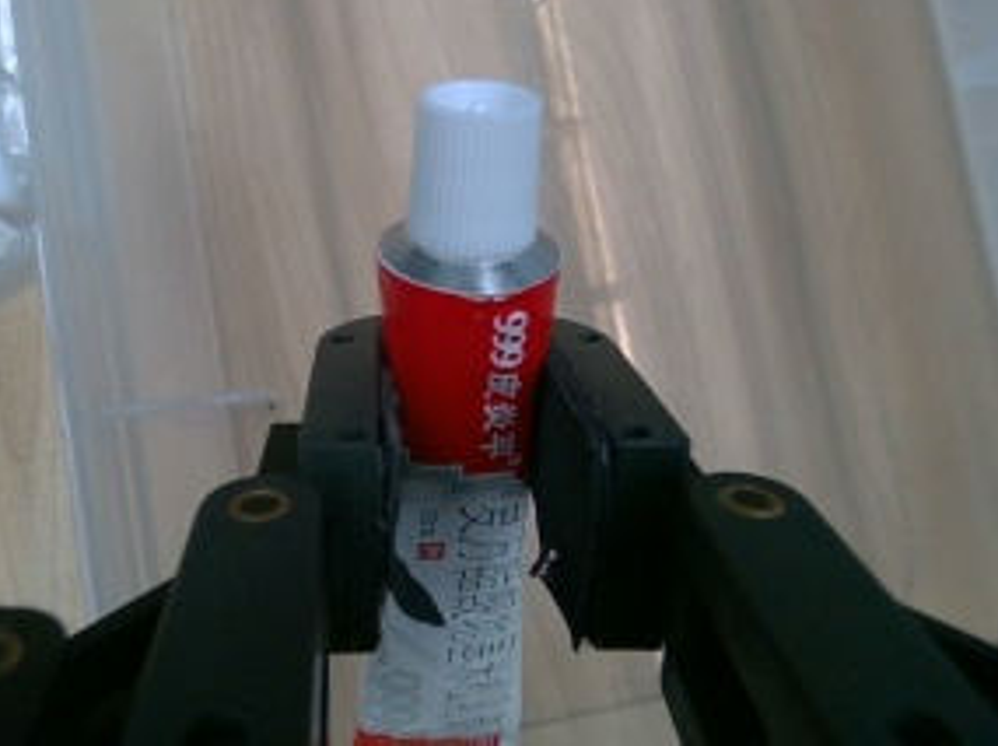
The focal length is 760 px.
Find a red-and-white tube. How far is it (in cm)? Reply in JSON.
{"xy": [470, 260], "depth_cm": 8.6}
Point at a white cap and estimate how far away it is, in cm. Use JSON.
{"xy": [481, 117], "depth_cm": 8.0}
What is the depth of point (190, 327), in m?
0.20
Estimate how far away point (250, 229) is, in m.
0.20
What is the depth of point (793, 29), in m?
0.21
